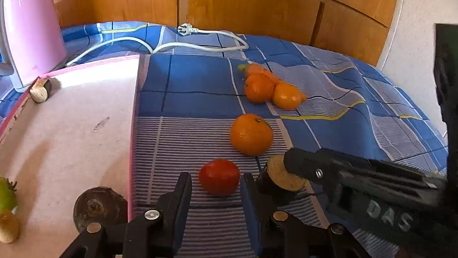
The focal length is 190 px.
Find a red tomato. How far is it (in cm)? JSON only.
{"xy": [219, 177], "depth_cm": 13.4}
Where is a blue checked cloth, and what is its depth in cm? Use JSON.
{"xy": [359, 109], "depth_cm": 21.9}
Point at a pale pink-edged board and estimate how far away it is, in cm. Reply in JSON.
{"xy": [58, 134], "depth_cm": 16.4}
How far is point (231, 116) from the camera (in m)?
0.220
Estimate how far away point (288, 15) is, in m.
0.436
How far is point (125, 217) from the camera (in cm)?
9.7
